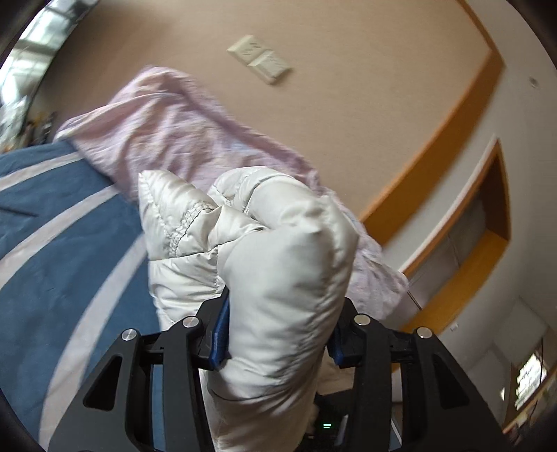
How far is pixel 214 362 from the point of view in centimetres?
6.2

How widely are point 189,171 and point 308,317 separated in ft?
1.376

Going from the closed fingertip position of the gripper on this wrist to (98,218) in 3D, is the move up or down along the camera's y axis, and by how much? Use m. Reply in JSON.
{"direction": "up", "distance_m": 0.047}

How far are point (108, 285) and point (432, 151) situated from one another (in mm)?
999

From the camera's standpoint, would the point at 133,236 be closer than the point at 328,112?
Yes

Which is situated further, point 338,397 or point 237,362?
point 338,397

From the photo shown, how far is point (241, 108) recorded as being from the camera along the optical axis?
0.540 metres

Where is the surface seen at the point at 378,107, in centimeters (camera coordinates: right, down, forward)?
(33.4, -39.2, 57.4)

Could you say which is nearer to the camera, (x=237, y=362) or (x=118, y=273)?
(x=237, y=362)

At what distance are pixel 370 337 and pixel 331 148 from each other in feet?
2.062

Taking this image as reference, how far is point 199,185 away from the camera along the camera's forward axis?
0.418 m

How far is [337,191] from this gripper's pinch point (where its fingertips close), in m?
0.585

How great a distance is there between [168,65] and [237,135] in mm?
357

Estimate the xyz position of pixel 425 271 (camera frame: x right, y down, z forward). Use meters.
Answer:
(1.080, 0.330, 1.273)

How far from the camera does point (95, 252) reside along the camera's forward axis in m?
0.229

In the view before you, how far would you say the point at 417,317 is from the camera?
54.59 inches

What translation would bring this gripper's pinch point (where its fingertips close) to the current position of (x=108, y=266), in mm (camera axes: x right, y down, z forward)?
(-246, 25, 105)

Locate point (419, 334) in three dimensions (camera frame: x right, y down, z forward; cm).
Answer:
(5.4, 4.1, 6.1)

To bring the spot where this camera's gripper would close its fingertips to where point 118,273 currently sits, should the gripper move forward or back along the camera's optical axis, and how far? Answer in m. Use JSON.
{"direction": "forward", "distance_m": 0.115}

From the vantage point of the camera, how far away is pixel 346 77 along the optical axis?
0.530 metres

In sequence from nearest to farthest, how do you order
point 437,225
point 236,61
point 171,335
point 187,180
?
point 171,335, point 187,180, point 236,61, point 437,225

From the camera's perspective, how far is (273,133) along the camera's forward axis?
1.894 ft

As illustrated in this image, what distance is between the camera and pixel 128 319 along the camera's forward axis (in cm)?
20.6

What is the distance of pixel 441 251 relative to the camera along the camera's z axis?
1234 millimetres

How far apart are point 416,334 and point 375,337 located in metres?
0.018

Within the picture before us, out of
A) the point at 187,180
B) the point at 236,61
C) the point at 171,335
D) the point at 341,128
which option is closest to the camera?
the point at 171,335
